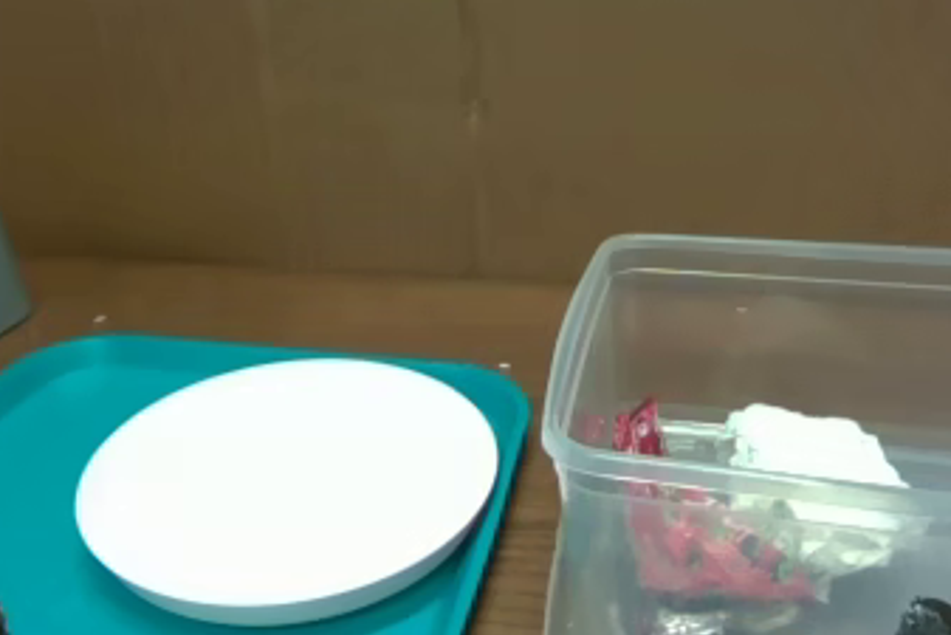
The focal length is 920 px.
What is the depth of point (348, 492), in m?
0.41
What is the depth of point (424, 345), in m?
0.56
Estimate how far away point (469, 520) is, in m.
0.37
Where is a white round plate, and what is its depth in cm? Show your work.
Pixel: (289, 486)
Endpoints: (86, 543), (491, 441)
Apparent size = sqrt((491 - 86)^2 + (543 - 441)^2) = 418 px
Physical size: about 17.7 cm
Distance from the camera = focal length * physical size / apparent size = 920 * 17.7 / 418 = 39.0 cm
